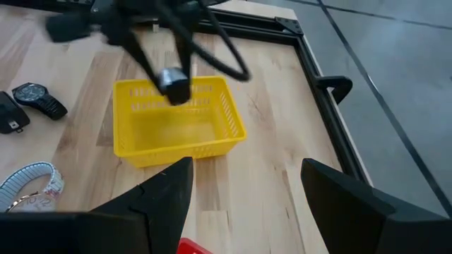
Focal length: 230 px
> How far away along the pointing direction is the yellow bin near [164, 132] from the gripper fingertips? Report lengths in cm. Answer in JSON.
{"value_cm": 21.2}
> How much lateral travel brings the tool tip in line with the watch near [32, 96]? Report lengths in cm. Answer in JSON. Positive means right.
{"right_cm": -26.7}
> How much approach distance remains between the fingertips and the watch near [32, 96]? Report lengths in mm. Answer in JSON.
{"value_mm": 201}
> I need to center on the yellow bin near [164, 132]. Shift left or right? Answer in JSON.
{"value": "left"}
